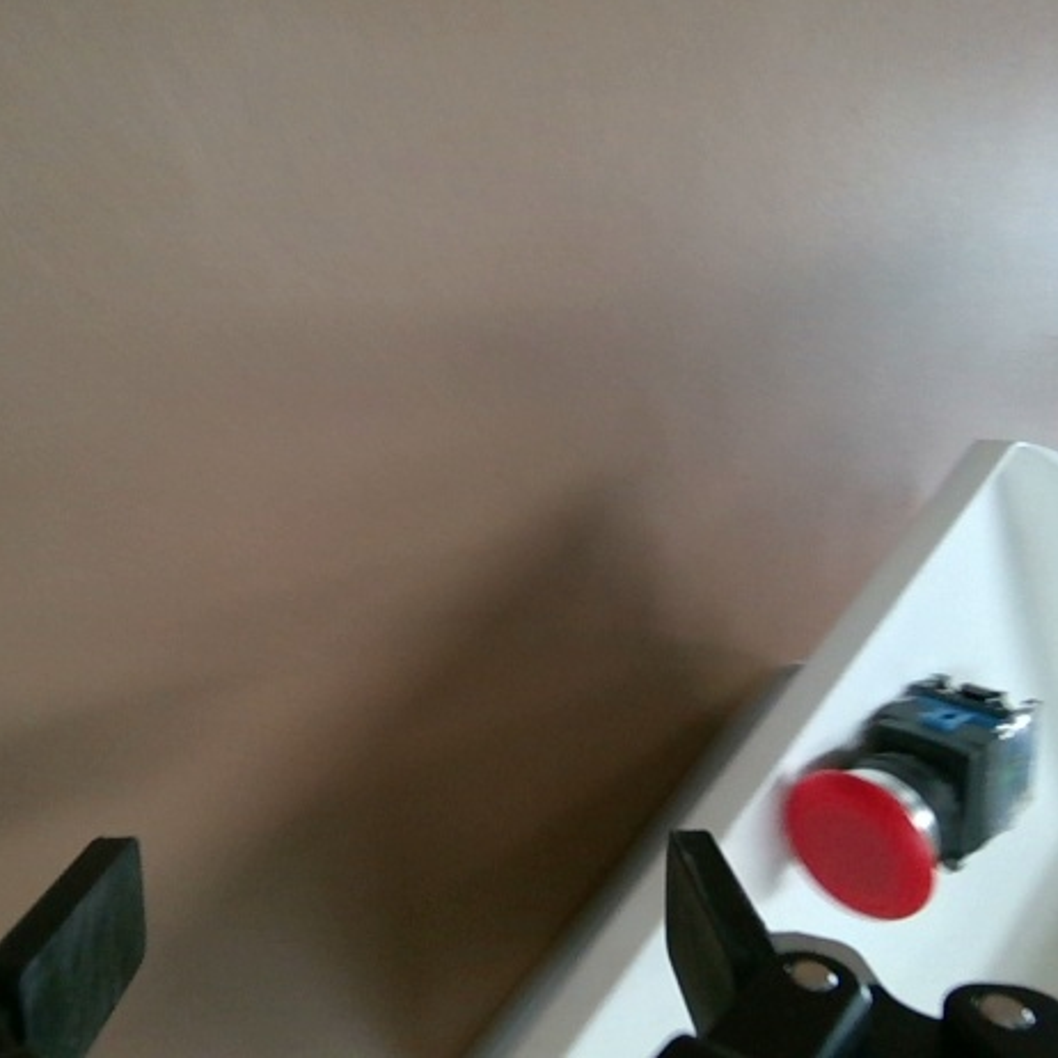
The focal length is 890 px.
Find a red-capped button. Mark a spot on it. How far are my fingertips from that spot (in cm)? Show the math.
Where the fingertips would meet: pixel (409, 853), depth ≈ 16.4 cm
Red-capped button: pixel (853, 830), depth ≈ 23.0 cm
Ahead = object depth − fingertip depth = 23.0 − 16.4 = 6.6 cm
Right of the fingertips ≈ 11.2 cm
Down from the fingertips ≈ 1.9 cm
Distance = √(ahead² + right² + down²) = √(6.6² + 11.2² + 1.9²) = 13.1 cm
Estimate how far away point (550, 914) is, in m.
0.408
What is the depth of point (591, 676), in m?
0.388
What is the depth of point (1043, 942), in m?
0.347
